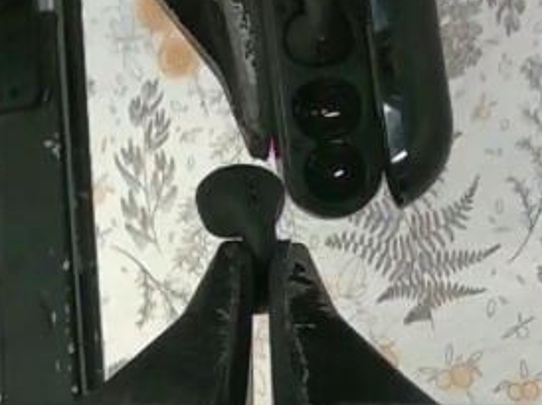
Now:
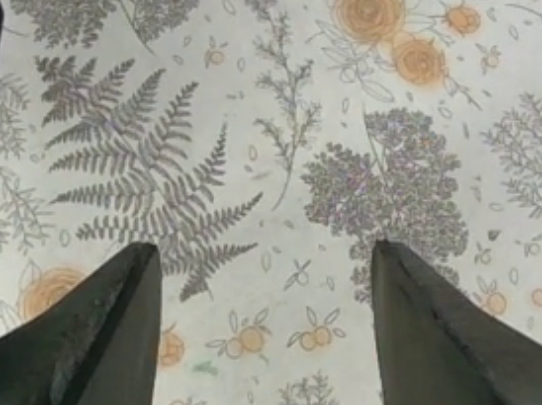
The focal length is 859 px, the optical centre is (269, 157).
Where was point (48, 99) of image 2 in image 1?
hidden
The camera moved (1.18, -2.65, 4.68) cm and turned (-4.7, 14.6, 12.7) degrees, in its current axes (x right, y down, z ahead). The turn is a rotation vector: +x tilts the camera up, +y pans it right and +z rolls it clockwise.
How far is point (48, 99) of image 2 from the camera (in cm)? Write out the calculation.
In image 1: hidden, so can't triangulate
Depth by eye ~ 46.6 cm
